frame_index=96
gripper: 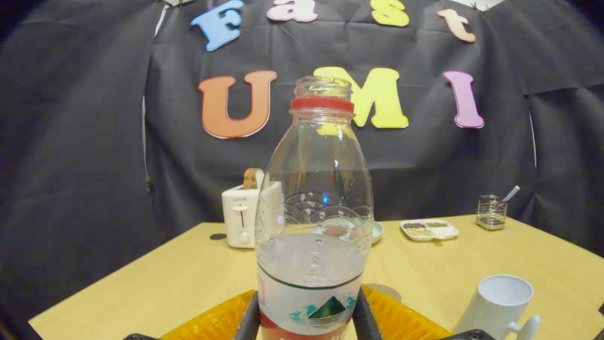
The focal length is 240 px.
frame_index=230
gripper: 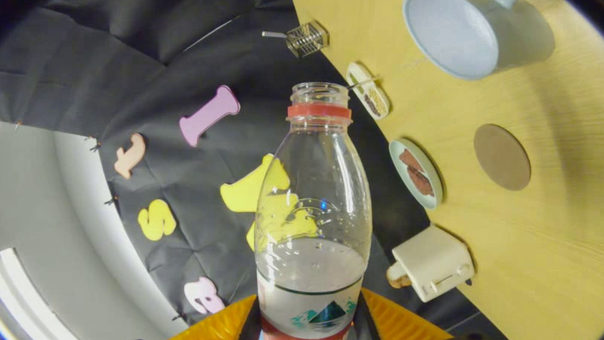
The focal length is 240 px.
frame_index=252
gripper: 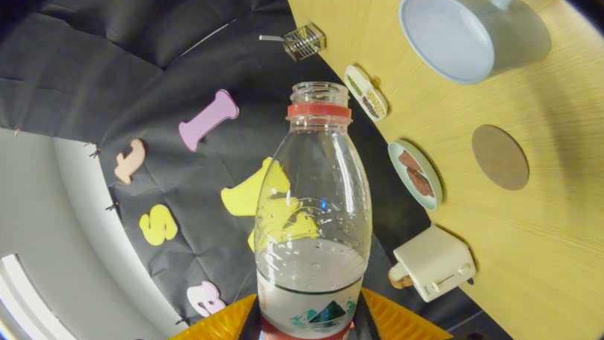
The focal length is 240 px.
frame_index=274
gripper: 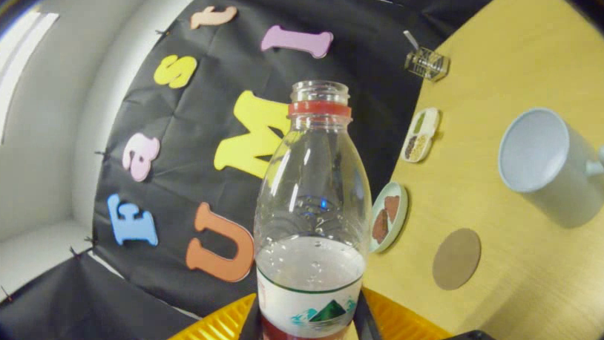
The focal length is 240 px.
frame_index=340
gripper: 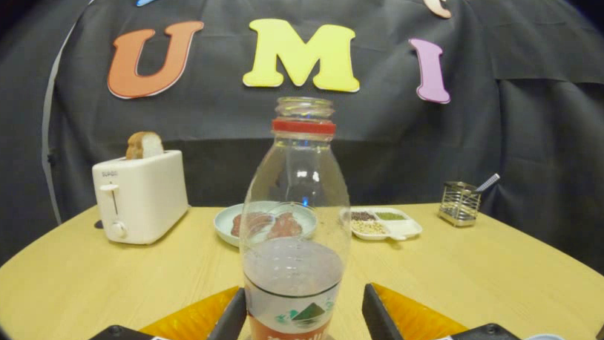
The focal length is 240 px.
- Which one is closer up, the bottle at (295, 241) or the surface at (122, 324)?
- The bottle at (295, 241)
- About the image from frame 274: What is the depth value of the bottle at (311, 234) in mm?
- 93 mm
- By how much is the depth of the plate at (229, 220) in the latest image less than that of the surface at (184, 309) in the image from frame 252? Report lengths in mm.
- 588 mm
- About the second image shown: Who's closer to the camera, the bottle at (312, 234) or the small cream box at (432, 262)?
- The bottle
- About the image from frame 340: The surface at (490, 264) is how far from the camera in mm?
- 301 mm
